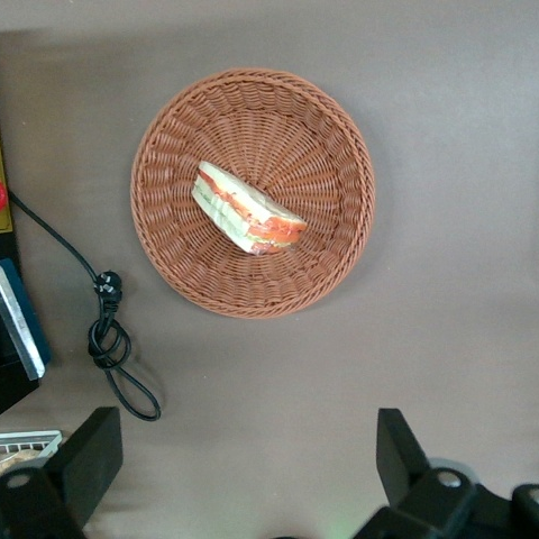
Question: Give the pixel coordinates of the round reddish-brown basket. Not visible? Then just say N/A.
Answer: x=164, y=225

